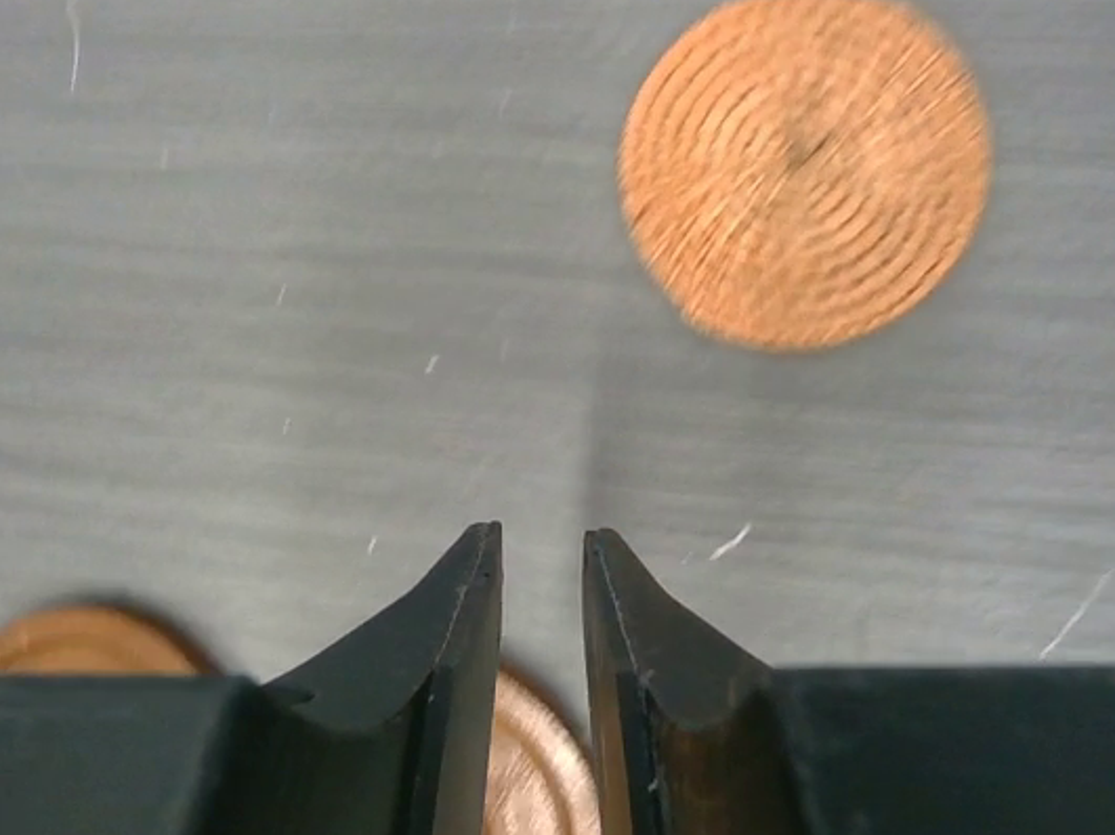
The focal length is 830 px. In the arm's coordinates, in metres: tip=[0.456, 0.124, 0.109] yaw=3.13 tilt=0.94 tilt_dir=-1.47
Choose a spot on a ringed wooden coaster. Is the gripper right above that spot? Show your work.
Ringed wooden coaster: at (807, 141)
Where the gripper would land: (595, 521)
Offset right in the image ≈ 0.060 m
Offset up in the image ≈ 0.103 m
Image right, in the arm's axes = (cos(yaw), sin(yaw)) = (cos(3.13), sin(3.13)) = (-1.000, 0.012)
Image up, in the arm's axes = (-sin(yaw), cos(yaw)) = (-0.012, -1.000)
Move = offset right × image right + offset up × image up = 0.060 × (-1.000, 0.012) + 0.103 × (-0.012, -1.000) = (-0.061, -0.102) m
New position = tip + move = (0.456, 0.124) + (-0.061, -0.102) = (0.395, 0.022) m
Length of the move = √((-0.061)² + (-0.102)²) = 0.119 m
Lined up (within 0.02 m)? 0.119 ≥ 0.02, so no
